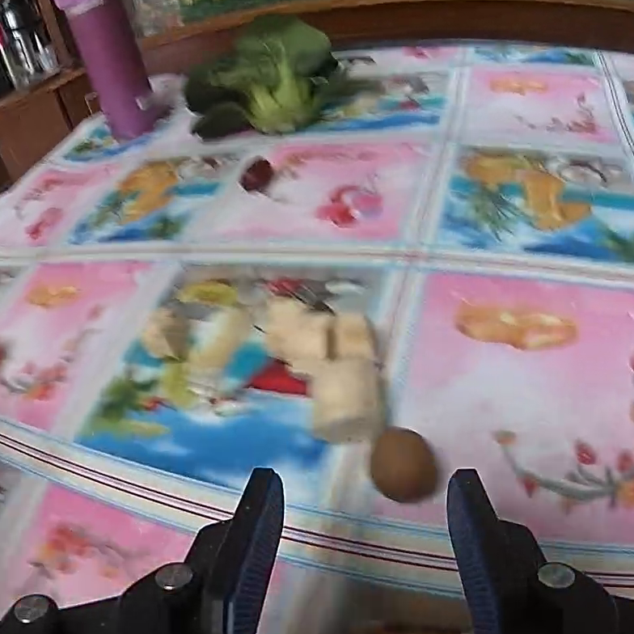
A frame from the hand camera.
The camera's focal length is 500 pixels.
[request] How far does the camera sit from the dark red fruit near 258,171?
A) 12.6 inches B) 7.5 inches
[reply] A) 12.6 inches
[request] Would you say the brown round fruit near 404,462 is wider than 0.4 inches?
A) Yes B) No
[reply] A) Yes
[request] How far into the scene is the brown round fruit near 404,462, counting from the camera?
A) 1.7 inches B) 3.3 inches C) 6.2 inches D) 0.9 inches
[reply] C) 6.2 inches
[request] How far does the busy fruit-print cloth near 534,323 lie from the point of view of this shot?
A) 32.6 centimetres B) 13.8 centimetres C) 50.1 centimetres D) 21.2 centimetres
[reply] D) 21.2 centimetres
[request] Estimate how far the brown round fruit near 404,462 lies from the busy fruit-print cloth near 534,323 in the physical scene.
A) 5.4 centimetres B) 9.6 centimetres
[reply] B) 9.6 centimetres
